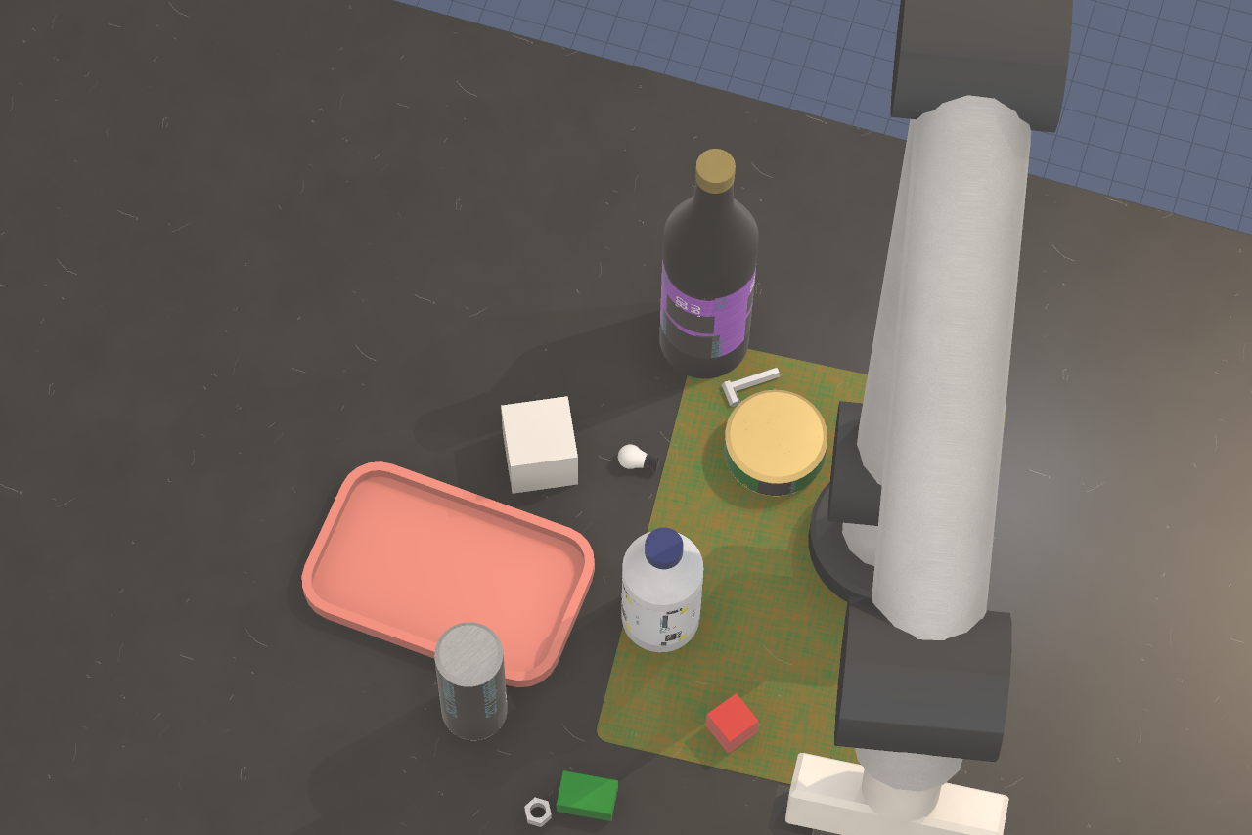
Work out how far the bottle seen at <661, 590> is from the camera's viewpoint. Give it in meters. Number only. 2.6
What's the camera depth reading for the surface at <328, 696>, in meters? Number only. 2.7
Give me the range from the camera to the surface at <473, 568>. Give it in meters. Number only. 2.7
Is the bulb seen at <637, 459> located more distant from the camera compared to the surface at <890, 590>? yes
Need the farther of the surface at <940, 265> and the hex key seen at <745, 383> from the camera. hex key seen at <745, 383>
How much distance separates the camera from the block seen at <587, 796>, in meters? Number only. 2.6
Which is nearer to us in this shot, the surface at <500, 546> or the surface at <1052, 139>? surface at <500, 546>
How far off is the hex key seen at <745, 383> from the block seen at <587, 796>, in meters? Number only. 0.4
